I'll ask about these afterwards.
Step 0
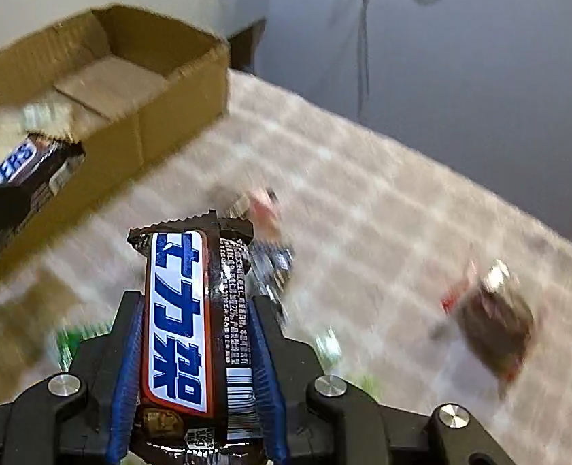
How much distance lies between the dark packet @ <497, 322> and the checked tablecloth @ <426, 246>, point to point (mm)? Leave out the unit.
78
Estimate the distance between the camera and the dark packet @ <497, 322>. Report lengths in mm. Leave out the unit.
215
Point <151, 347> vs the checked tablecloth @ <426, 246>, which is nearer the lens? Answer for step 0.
point <151, 347>
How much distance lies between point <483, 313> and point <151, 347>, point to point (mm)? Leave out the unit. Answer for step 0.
193
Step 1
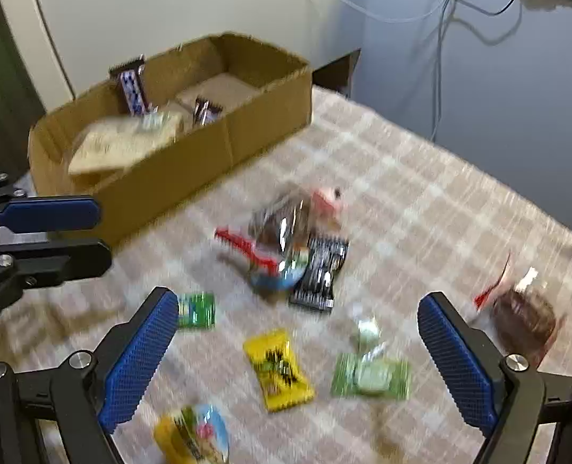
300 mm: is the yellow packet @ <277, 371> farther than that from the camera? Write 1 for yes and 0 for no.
0
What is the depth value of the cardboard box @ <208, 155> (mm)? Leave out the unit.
248
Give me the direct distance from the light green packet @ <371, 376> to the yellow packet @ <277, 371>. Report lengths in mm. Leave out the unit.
55
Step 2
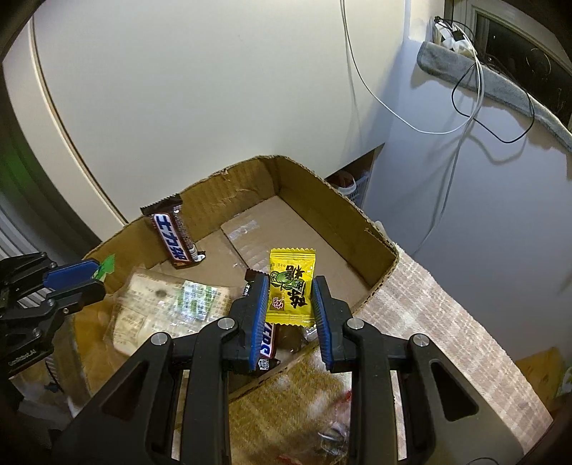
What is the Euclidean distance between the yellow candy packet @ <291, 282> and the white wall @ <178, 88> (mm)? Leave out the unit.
219
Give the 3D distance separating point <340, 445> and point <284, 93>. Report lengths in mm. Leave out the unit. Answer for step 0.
338
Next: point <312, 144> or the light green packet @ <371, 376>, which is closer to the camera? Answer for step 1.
light green packet @ <371, 376>
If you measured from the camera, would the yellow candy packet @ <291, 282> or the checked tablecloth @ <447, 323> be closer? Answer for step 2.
yellow candy packet
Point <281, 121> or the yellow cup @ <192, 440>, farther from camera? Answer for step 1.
point <281, 121>
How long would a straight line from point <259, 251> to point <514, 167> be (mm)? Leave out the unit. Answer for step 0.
624
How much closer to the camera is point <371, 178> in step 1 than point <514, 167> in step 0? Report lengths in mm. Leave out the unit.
409
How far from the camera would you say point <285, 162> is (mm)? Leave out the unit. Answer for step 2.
216
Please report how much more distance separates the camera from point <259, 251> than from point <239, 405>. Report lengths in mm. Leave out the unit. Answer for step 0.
151
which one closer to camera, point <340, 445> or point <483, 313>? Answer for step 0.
point <340, 445>
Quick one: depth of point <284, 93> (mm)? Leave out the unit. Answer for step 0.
364
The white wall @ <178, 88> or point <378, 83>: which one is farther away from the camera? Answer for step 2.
point <378, 83>
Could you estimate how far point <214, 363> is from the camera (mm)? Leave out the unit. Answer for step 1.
187
